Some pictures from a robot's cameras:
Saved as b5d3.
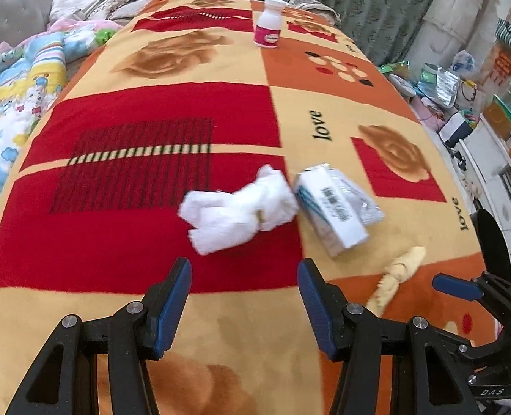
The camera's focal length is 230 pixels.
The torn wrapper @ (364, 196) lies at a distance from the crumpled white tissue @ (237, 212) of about 112 millimeters.
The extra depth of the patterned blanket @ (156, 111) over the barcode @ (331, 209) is 59 millimeters.
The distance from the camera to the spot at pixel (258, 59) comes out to 340 millimeters.
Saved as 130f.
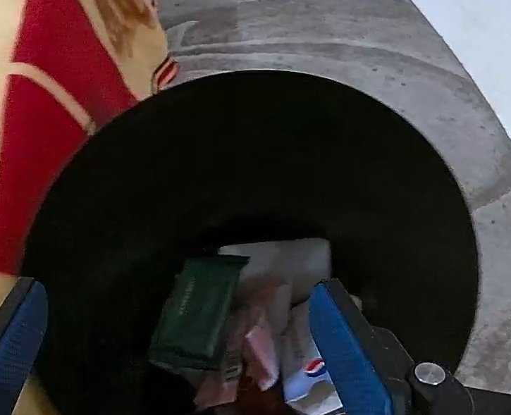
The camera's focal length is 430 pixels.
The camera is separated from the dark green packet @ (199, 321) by 281 millimeters.
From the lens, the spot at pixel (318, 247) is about 328 millimeters away.
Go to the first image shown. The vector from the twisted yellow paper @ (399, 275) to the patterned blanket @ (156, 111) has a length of 297 millimeters.
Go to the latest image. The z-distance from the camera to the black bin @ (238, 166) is 276 millimeters.
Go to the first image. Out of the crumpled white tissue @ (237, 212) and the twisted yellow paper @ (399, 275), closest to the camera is the crumpled white tissue.
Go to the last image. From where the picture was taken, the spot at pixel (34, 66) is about 243 millimeters away.
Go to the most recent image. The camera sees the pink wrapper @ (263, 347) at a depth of 273 millimeters.
